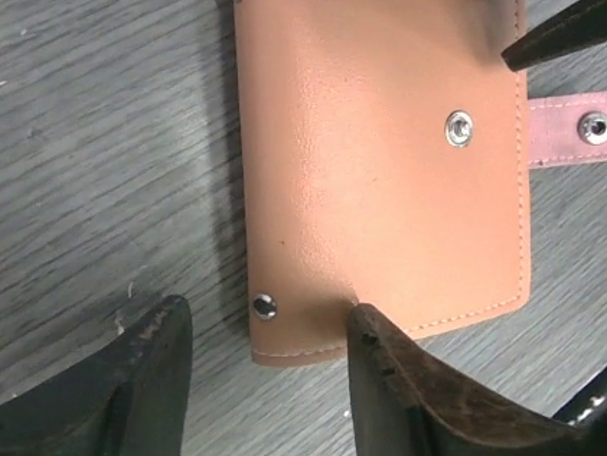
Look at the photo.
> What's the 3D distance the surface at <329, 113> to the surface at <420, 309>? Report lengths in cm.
5.5 cm.
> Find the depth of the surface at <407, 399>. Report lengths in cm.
8.5 cm.
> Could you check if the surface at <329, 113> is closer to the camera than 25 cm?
Yes.
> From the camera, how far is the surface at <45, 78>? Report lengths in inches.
5.1 in.
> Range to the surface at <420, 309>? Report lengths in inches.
6.3 in.
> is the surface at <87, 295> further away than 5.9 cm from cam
Yes.
